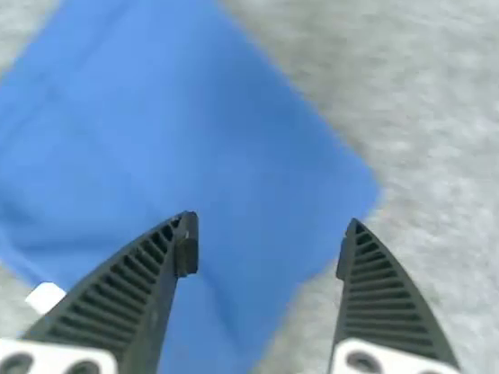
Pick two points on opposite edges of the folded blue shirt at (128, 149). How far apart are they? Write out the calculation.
Real size ≈ 17.6 cm
Endpoints: (18, 56), (294, 290)
Size in the image = √((294 − 18)² + (290 − 56)²) = 362 px
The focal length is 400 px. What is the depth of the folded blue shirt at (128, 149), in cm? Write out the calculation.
Depth = focal length × real size ÷ size in the image = 400 × 17.6 ÷ 362 = 19.4 cm
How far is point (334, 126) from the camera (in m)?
0.204
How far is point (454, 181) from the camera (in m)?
0.208
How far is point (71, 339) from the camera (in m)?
0.080
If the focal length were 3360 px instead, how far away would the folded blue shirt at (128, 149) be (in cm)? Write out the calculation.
Depth = focal length × real size ÷ size in the image = 3360 × 17.6 ÷ 362 = 163.4 cm
